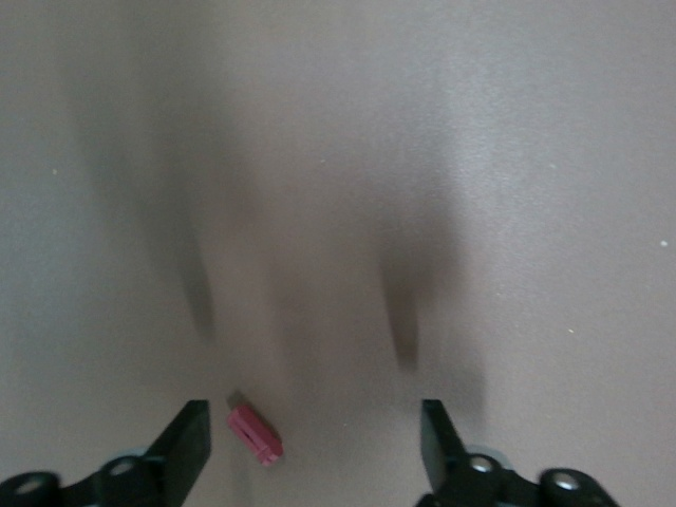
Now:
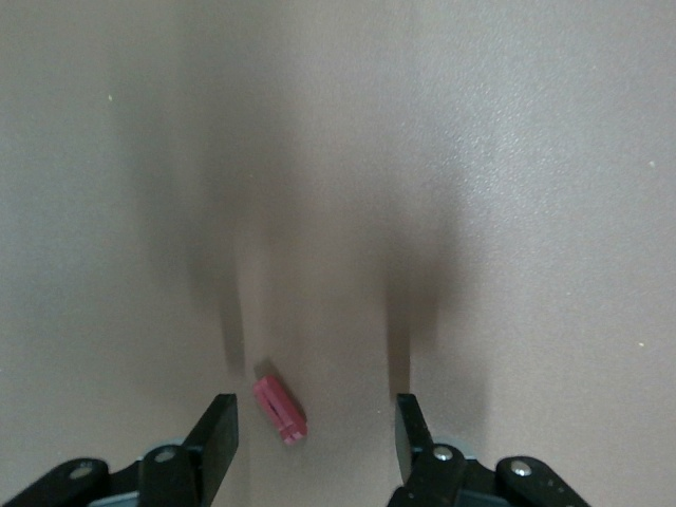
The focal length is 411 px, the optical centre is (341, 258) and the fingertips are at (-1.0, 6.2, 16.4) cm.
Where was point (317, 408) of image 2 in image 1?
[292, 426]
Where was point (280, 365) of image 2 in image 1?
[251, 394]
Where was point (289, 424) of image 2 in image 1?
[264, 447]
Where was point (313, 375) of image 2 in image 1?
[285, 394]
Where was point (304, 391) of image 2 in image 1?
[277, 412]
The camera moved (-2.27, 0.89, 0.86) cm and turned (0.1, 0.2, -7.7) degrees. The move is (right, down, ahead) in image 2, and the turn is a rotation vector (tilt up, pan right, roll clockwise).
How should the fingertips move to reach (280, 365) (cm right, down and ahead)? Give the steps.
Match in image 1: (251, 394)
Lens distortion: small
Without the rotation = (251, 394) rotated by (-0.1, -0.2, 7.7) degrees = (232, 382)
Disparity in x = 232 - 280 = -48 px
Pixels from centre = 232 - 341 = -109 px
Depth = (focal length × move right - pixels from centre × move ahead) / disparity = (411 × (-2.27) - (-109) × 0.86) / (-48) = (-932.97 - (-93.74)) / (-48) = -839.23 / (-48) = 17.5 cm
Right of the camera = (x - centre x) × depth / focal length = (280 - 341) × 17.5 / 411 = -2.6 cm
Down from the camera = (y - centre y) × depth / focal length = (365 - 258) × 17.5 / 411 = 4.6 cm
Offset = (right, down, depth) - fingertips = (-2.6, 4.6, 17.5) - (-1.0, 6.2, 16.4) = (-1.6, -1.6, 1.1) cm
Would the fingertips close on that exact spot? maybe
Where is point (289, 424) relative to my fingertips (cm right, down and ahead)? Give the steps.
Match in image 1: (264, 447)
Lens distortion: small
Without the rotation = (264, 447) rotated by (-0.1, -0.2, 7.7) degrees = (238, 436)
Disparity in x = 238 - 289 = -51 px
Pixels from centre = 238 - 341 = -103 px
Depth = (focal length × move right - pixels from centre × move ahead) / disparity = (411 × (-2.27) - (-103) × 0.86) / (-51) = (-932.97 - (-88.58)) / (-51) = -844.39 / (-51) = 16.6 cm
Right of the camera = (x - centre x) × depth / focal length = (289 - 341) × 16.6 / 411 = -2.1 cm
Down from the camera = (y - centre y) × depth / focal length = (424 - 258) × 16.6 / 411 = 6.7 cm
Offset = (right, down, depth) - fingertips = (-2.1, 6.7, 16.6) - (-1.0, 6.2, 16.4) = (-1.1, 0.5, 0.2) cm
Would the fingertips close on that exact spot? yes
